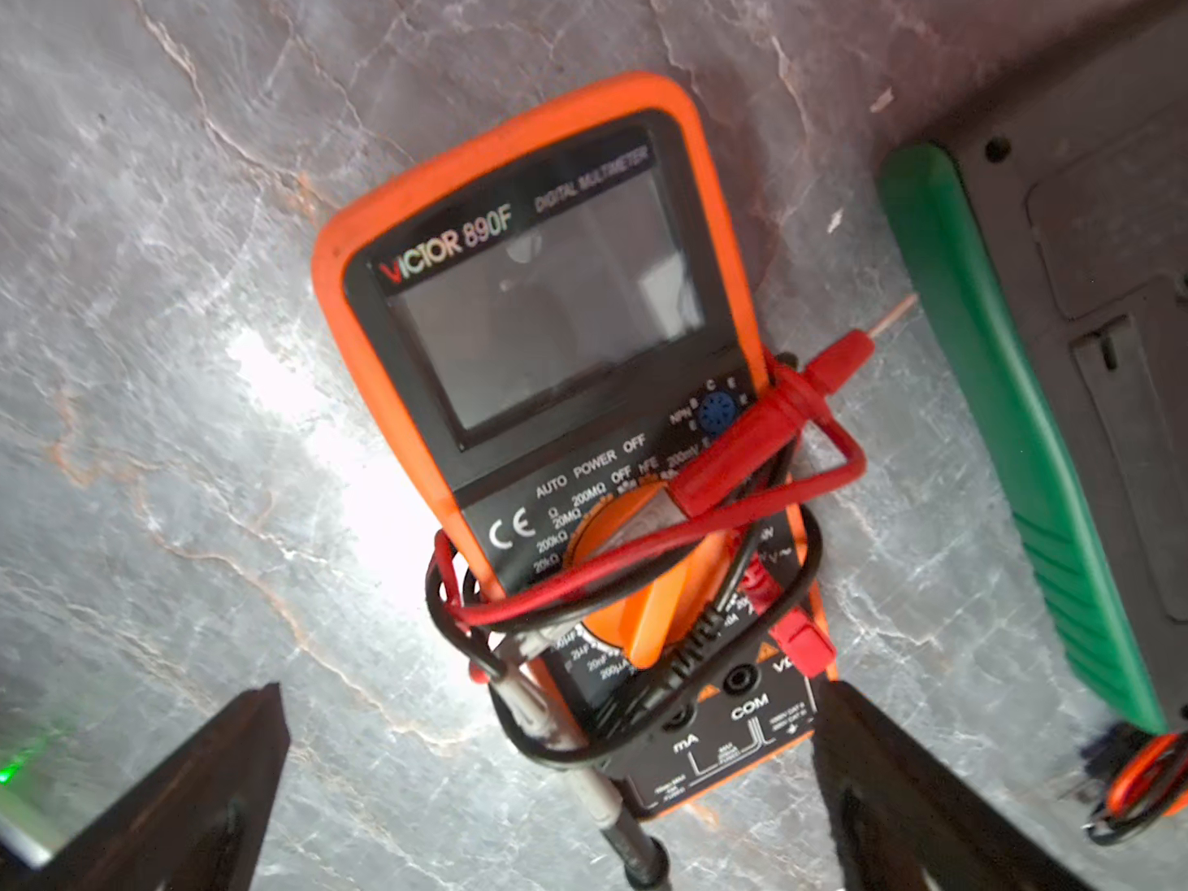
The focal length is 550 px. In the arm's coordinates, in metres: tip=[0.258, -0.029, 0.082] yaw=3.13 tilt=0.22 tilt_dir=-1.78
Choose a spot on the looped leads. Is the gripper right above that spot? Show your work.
Looped leads: at (656, 545)
Going straight down, the gripper lands at: (539, 608)
Offset right in the image ≈ 0.024 m
Offset up in the image ≈ 0.016 m
Image right, in the arm's axes = (cos(yaw), sin(yaw)) = (cos(3.13), sin(3.13)) = (-1.000, 0.012)
Image up, in the arm's axes = (-sin(yaw), cos(yaw)) = (-0.012, -1.000)
Move = offset right * image right + offset up * image up = 0.024 * (-1.000, 0.012) + 0.016 * (-0.012, -1.000) = (-0.024, -0.016) m
Target = tip + move = (0.258, -0.029) + (-0.024, -0.016) = (0.234, -0.045) m
Length of the move = sqrt((-0.024)^2 + (-0.016)^2) = 0.029 m
Lined up (within 0.02 m)? 0.029 >= 0.02, so no
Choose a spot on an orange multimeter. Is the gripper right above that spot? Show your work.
Orange multimeter: at (529, 325)
Going straight down, the gripper lands at: (539, 608)
Offset right in the image ≈ -0.003 m
Offset up in the image ≈ 0.058 m
Image right, in the arm's axes = (cos(yaw), sin(yaw)) = (cos(3.13), sin(3.13)) = (-1.000, 0.012)
Image up, in the arm's axes = (-sin(yaw), cos(yaw)) = (-0.012, -1.000)
Move = offset right * image right + offset up * image up = -0.003 * (-1.000, 0.012) + 0.058 * (-0.012, -1.000) = (0.002, -0.058) m
Target = tip + move = (0.258, -0.029) + (0.002, -0.058) = (0.260, -0.087) m
Length of the move = sqrt(0.002^2 + (-0.058)^2) = 0.058 m
Lined up (within 0.02 m)? 0.058 >= 0.02, so no
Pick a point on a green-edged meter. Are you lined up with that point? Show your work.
Green-edged meter: at (1164, 341)
Going straight down, the gripper lands at: (539, 608)
Offset right in the image ≈ 0.142 m
Offset up in the image ≈ 0.054 m
Image right, in the arm's axes = (cos(yaw), sin(yaw)) = (cos(3.13), sin(3.13)) = (-1.000, 0.012)
Image up, in the arm's axes = (-sin(yaw), cos(yaw)) = (-0.012, -1.000)
Move = offset right * image right + offset up * image up = 0.142 * (-1.000, 0.012) + 0.054 * (-0.012, -1.000) = (-0.143, -0.052) m
Target = tip + move = (0.258, -0.029) + (-0.143, -0.052) = (0.115, -0.081) m
Length of the move = sqrt((-0.143)^2 + (-0.052)^2) = 0.152 m
Lined up (within 0.02 m)? 0.152 >= 0.02, so no
